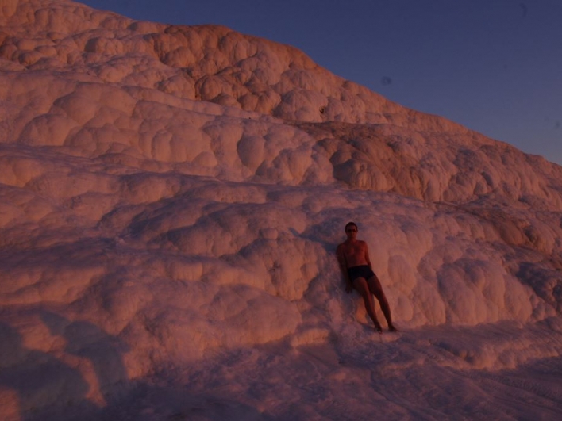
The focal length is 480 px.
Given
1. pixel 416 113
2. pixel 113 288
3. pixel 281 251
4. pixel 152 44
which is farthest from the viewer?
pixel 416 113

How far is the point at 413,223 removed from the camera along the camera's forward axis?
758cm

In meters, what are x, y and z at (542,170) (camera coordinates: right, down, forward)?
(8.69, -1.35, 15.62)

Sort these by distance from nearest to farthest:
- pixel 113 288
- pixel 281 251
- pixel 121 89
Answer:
pixel 113 288 → pixel 281 251 → pixel 121 89

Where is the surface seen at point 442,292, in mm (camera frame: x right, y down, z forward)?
(2329, 1190, 6815)

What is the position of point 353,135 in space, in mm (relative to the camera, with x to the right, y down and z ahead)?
(1743, -1807, 11392)

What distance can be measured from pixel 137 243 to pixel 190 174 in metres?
2.73

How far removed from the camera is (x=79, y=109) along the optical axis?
7.86 metres

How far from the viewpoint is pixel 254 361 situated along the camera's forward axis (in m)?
4.38

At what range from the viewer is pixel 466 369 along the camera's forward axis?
5063mm

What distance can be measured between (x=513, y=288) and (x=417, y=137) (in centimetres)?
643

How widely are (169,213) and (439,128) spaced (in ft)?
48.5

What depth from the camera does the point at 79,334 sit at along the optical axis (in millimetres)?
4004

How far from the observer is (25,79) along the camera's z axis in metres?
7.78

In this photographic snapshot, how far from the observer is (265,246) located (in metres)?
5.93

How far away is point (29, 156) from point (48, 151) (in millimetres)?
716

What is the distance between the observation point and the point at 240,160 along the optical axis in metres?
9.34

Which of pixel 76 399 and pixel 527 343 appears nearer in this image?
pixel 76 399

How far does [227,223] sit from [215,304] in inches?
53.2

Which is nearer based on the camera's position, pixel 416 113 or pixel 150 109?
pixel 150 109

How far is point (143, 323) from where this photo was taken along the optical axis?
432 cm

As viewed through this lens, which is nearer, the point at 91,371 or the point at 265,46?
the point at 91,371

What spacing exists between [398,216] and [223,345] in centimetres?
415
